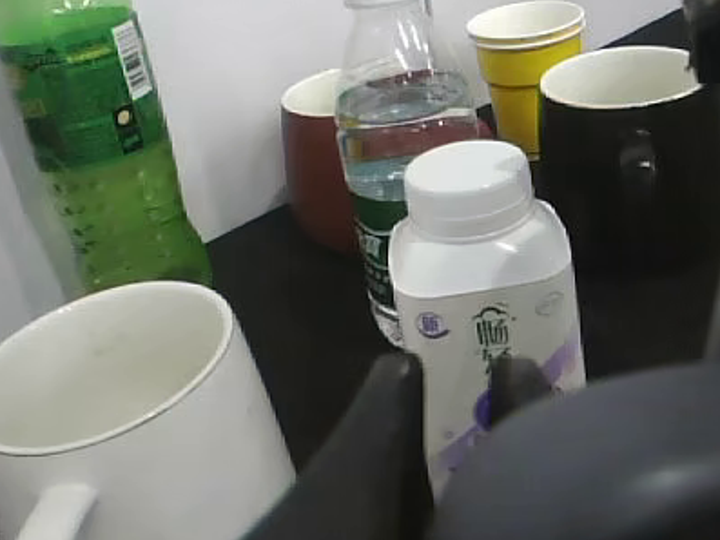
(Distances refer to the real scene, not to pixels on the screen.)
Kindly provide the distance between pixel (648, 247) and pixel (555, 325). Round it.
6 inches.
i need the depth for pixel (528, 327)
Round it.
11 inches.
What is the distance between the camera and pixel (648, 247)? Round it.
16 inches.
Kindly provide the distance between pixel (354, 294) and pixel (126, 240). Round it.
4 inches.
